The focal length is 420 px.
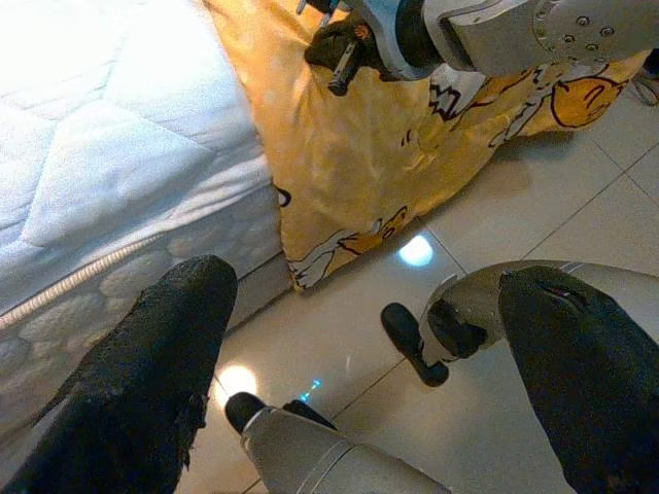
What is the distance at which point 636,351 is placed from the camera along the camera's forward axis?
0.066m

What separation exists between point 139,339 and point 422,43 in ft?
0.848

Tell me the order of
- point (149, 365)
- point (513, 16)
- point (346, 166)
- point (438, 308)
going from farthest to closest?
1. point (438, 308)
2. point (346, 166)
3. point (513, 16)
4. point (149, 365)

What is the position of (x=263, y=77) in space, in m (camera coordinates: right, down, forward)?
(-0.055, -0.135, 0.328)

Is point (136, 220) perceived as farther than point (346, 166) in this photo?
No

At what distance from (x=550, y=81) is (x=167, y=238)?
0.641m

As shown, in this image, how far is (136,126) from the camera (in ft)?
0.997

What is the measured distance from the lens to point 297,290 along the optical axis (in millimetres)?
757

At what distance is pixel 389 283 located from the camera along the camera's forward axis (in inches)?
33.74

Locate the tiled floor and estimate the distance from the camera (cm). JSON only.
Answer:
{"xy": [536, 207], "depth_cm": 94.4}

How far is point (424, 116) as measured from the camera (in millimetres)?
461

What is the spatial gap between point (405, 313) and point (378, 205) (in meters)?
0.337

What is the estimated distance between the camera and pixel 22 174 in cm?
28.0

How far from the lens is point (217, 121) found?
329 mm

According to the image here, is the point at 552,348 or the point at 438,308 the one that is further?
the point at 438,308

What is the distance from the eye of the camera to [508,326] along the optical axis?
0.322 ft

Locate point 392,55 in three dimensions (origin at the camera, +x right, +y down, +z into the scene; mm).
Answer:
(39, -125, 266)
